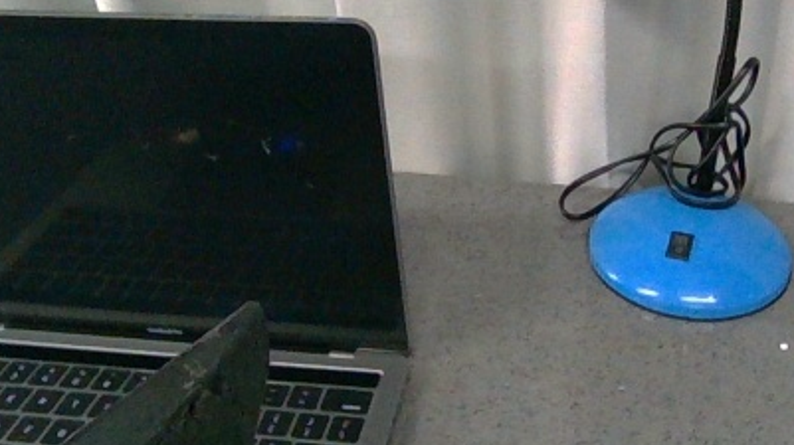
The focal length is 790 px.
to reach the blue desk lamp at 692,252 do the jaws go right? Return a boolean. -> true
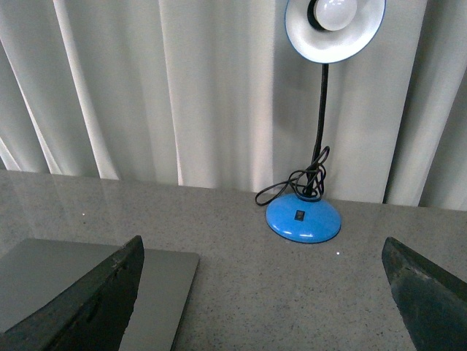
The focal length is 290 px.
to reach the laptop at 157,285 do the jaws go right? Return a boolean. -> false
